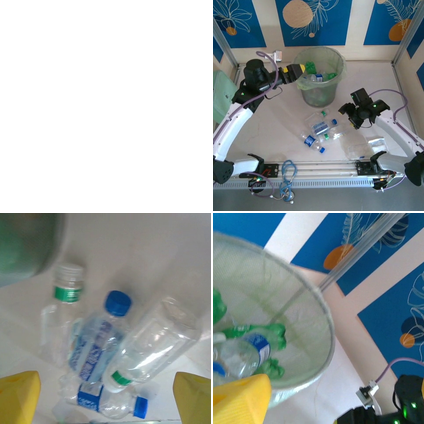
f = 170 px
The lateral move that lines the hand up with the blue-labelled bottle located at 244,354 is 13.6cm left.
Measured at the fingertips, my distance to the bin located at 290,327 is 31.9cm.
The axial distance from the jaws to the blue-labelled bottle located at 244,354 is 11.8cm.
